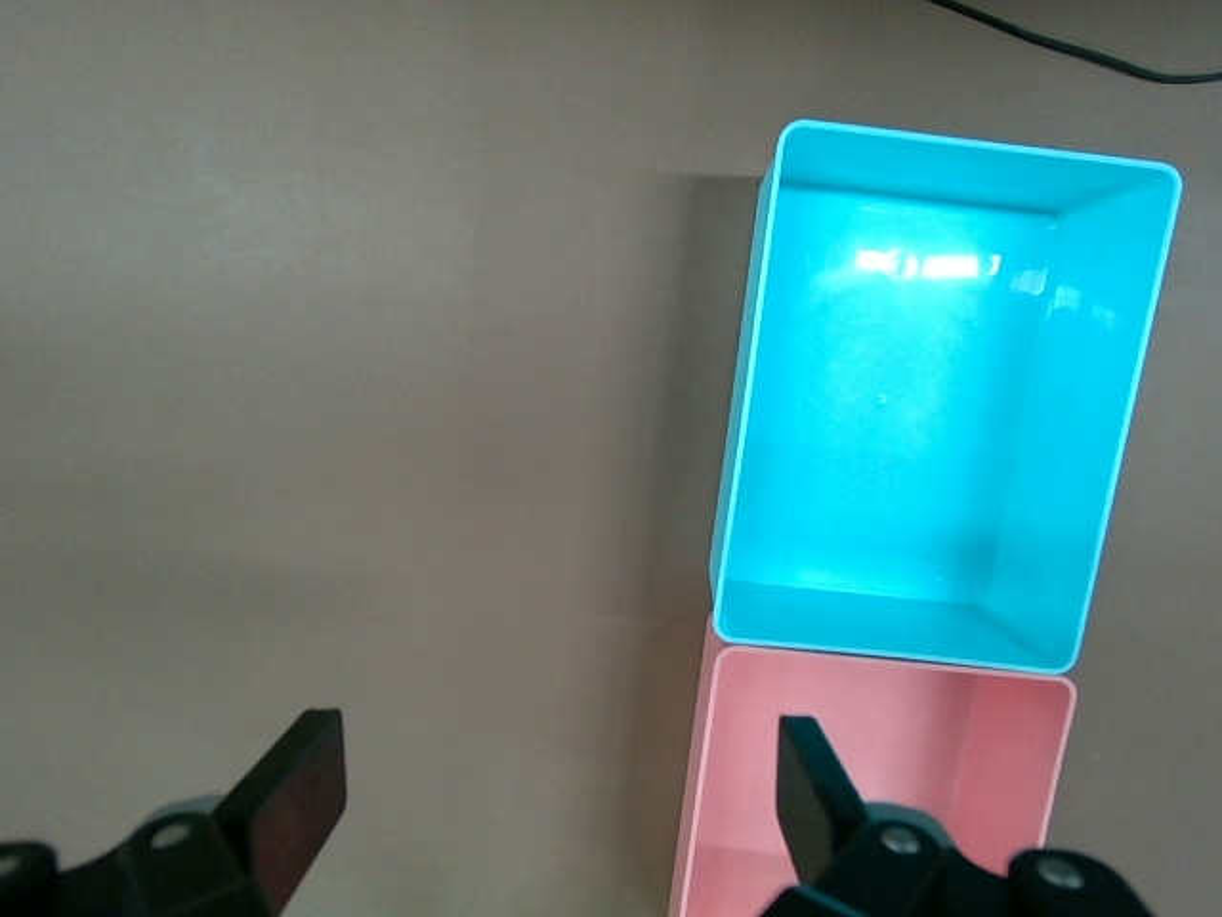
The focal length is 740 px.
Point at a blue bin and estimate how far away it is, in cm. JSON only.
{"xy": [951, 295], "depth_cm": 54.0}
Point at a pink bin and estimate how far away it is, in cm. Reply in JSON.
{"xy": [951, 744], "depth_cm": 59.4}
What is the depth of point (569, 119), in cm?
51.7
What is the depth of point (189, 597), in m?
0.574
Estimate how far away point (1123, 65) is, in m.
0.510
